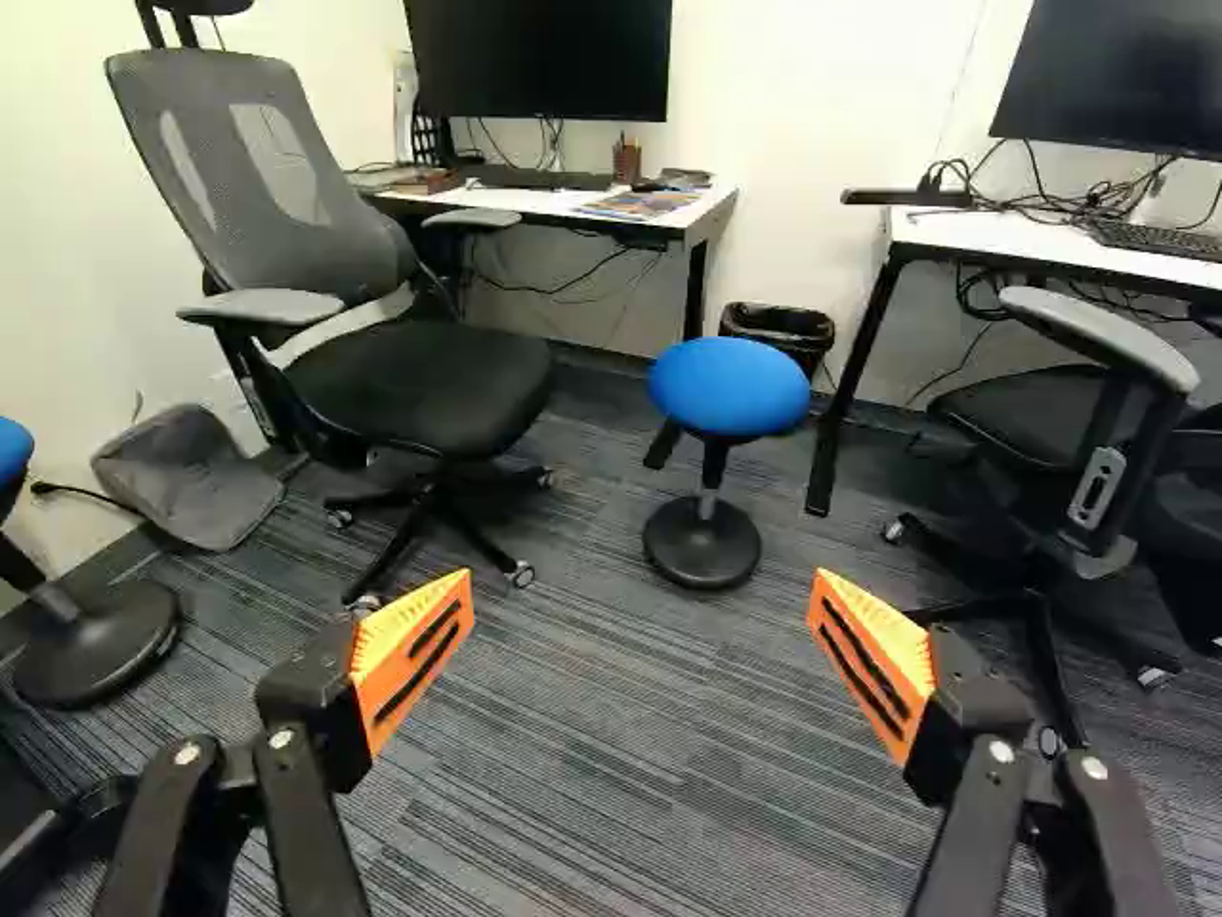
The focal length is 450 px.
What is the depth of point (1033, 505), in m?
0.767
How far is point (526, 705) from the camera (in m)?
0.963
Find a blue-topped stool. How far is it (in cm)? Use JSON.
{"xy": [128, 635], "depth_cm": 96.8}
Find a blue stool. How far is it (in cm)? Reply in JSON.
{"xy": [728, 392], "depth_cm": 84.0}
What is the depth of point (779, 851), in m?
0.779
